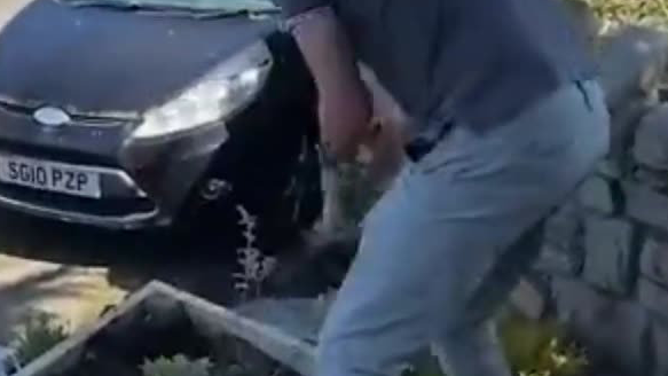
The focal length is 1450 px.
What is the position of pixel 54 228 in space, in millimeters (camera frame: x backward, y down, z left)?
(-7070, 203, 1373)

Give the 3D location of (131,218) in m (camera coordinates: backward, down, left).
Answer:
(-6.35, 0.14, 0.89)

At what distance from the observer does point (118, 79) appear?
6433mm

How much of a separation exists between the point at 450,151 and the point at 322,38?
14.0 inches

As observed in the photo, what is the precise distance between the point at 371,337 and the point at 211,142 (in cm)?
332

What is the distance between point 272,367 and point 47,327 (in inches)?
51.7

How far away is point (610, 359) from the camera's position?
4.56m

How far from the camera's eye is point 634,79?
14.3 ft

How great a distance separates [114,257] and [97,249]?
14cm

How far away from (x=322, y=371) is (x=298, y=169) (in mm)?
3353

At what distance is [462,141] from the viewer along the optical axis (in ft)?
9.94

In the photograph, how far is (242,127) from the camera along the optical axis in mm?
6361

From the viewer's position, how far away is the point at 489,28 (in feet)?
9.86

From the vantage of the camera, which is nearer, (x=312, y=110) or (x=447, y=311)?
(x=447, y=311)

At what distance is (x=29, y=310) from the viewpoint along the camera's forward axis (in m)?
6.07

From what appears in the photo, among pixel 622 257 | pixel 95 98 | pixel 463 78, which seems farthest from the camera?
pixel 95 98

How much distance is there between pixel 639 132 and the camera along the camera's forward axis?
169 inches

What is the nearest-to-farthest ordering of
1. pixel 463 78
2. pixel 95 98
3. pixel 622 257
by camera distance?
pixel 463 78
pixel 622 257
pixel 95 98

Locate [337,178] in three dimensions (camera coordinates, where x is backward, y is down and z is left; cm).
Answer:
(-594, -4, -1)

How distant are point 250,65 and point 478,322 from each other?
3.30m

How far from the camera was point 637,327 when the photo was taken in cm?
446

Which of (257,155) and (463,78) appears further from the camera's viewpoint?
(257,155)

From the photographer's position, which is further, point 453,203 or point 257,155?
point 257,155
